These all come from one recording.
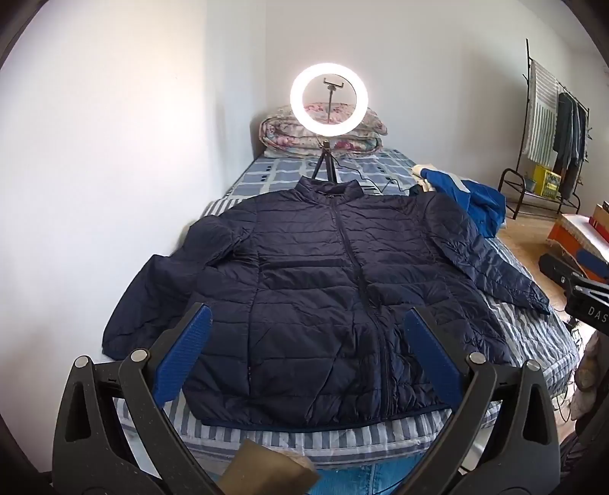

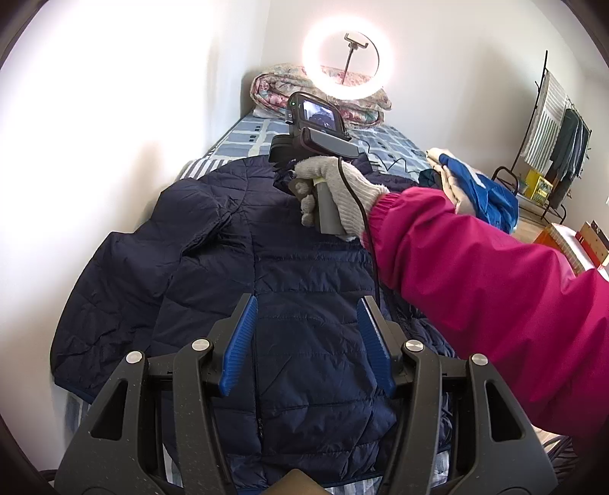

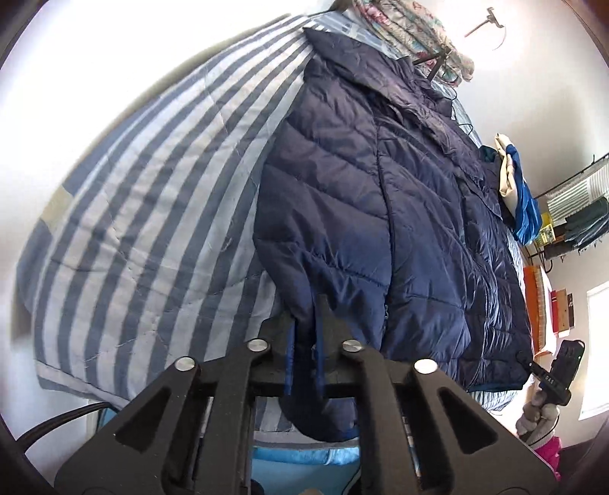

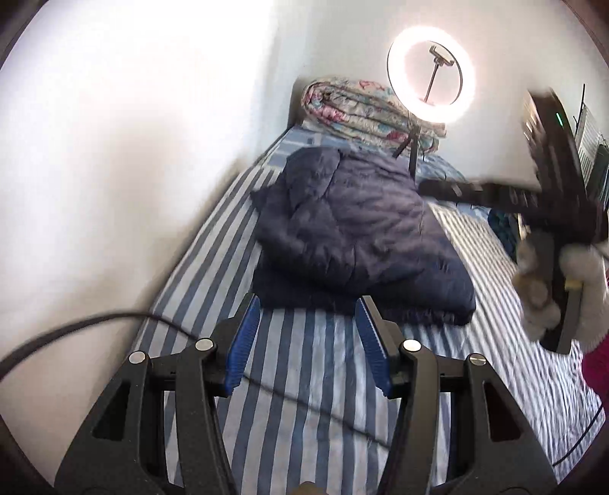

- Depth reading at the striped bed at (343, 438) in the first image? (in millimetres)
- around 218 mm
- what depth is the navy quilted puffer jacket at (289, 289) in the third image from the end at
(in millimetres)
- around 317 mm
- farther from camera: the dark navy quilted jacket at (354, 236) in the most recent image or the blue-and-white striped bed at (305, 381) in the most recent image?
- the dark navy quilted jacket
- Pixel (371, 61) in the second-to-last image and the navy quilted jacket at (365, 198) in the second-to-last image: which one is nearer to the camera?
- the navy quilted jacket at (365, 198) in the second-to-last image
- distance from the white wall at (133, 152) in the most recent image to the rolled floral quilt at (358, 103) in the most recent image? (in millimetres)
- around 1019 mm
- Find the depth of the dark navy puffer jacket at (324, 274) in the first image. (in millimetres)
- around 452 mm
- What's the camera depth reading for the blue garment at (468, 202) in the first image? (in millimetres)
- around 582 mm
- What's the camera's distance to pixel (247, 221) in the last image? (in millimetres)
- around 347 mm
